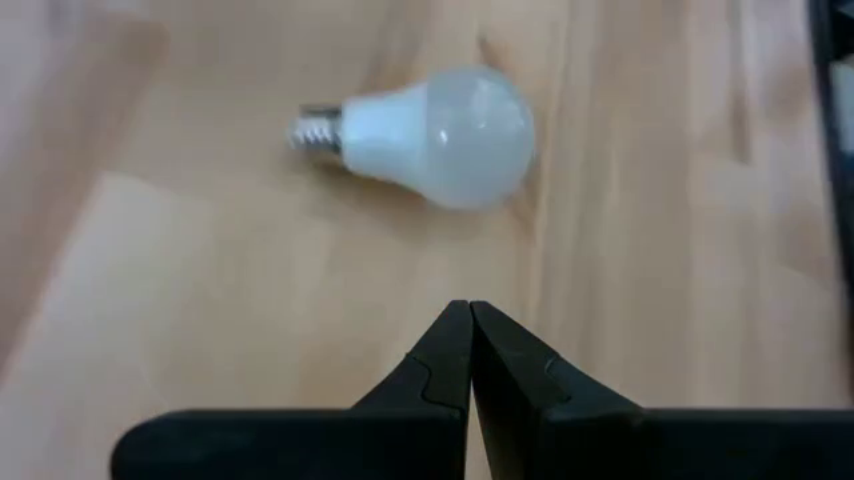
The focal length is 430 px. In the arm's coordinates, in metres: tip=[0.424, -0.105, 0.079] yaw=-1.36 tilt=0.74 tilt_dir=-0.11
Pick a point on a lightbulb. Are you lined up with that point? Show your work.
Lightbulb: at (430, 132)
Going straight down, the gripper lands at: (403, 351)
Offset right in the image ≈ 0.000 m
Offset up in the image ≈ 0.079 m
Image right, in the arm's axes = (cos(yaw), sin(yaw)) = (cos(-1.36), sin(-1.36)) = (0.209, -0.978)
Image up, in the arm's axes = (-sin(yaw), cos(yaw)) = (0.978, 0.209)
Move = offset right * image right + offset up * image up = 0.000 * (0.209, -0.978) + 0.079 * (0.978, 0.209) = (0.077, 0.017) m
Target = tip + move = (0.424, -0.105) + (0.077, 0.017) = (0.501, -0.088) m
Distance to move = sqrt(0.077^2 + 0.017^2) = 0.079 m
Lined up (within 0.02 m)? 0.079 >= 0.02, so no
